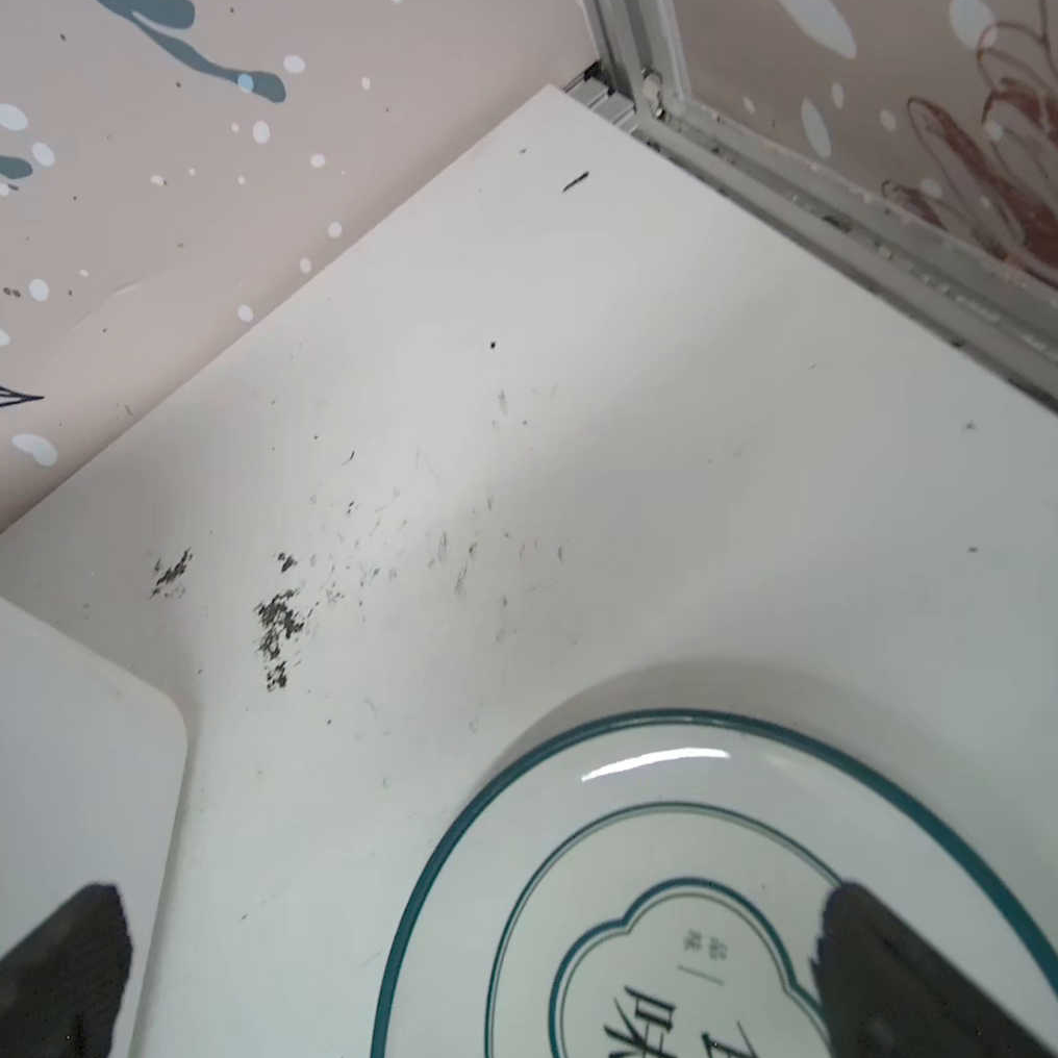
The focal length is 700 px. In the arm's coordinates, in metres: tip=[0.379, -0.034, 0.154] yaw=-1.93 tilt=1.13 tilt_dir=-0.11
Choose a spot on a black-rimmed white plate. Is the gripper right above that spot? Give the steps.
Black-rimmed white plate: pixel (596, 999)
Where the gripper would land: (690, 977)
Offset right in the picture: about -0.027 m
Offset up in the picture: about -0.004 m
Picture right, in the arm's axes = (cos(yaw), sin(yaw)) = (cos(-1.93), sin(-1.93)) = (-0.352, -0.936)
Picture up, in the arm's axes = (-sin(yaw), cos(yaw)) = (0.936, -0.352)
Move = offset right * picture right + offset up * picture up = -0.027 * (-0.352, -0.936) + (-0.004) * (0.936, -0.352) = (0.006, 0.027) m
Goal = tip + move = (0.379, -0.034) + (0.006, 0.027) = (0.385, -0.007) m
Distance to move = sqrt(0.006^2 + 0.027^2) = 0.028 m
Lined up (within 0.02 m)? 0.028 >= 0.02, so no
